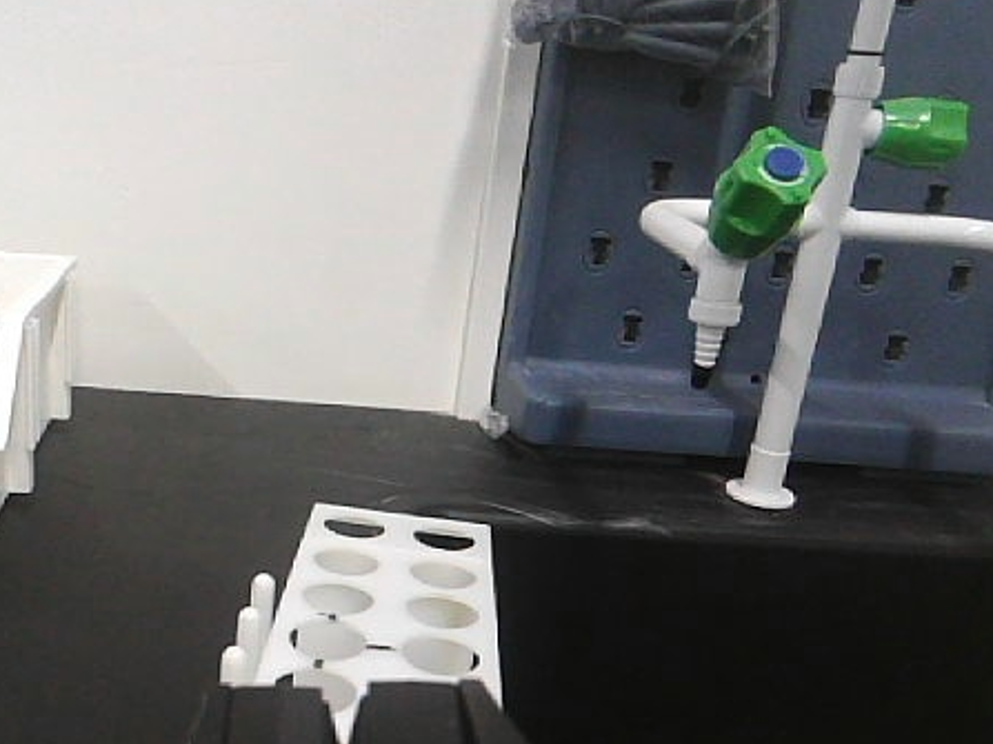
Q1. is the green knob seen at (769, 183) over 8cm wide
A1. No

